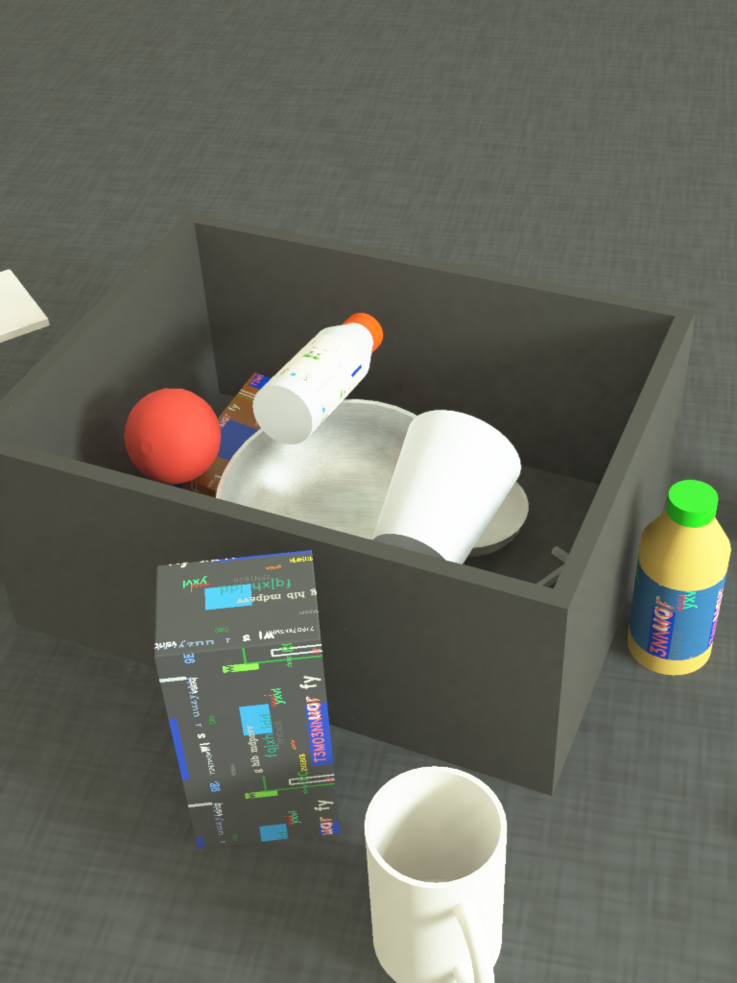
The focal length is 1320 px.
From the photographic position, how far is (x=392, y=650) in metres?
0.794

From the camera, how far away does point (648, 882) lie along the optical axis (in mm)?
775

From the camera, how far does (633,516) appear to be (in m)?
0.867

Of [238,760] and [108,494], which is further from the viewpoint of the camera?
[108,494]

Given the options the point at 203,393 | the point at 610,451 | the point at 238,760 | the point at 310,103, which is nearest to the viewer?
the point at 238,760

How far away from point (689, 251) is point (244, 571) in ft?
2.370

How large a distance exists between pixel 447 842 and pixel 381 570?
0.521ft

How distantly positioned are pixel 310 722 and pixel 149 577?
17.2cm

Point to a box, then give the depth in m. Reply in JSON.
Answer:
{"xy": [247, 697], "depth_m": 0.715}

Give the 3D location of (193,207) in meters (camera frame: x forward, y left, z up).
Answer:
(1.382, 0.183, 0.296)

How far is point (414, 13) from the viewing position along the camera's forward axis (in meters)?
1.734

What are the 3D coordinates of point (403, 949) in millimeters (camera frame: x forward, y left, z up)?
(706, -19, -245)

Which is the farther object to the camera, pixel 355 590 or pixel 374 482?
pixel 374 482

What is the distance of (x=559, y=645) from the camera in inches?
28.76

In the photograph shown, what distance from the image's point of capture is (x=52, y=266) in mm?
1308

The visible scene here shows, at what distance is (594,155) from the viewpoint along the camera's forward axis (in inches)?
56.25

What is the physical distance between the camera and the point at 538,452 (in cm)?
103.6

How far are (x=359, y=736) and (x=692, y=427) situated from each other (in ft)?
1.339
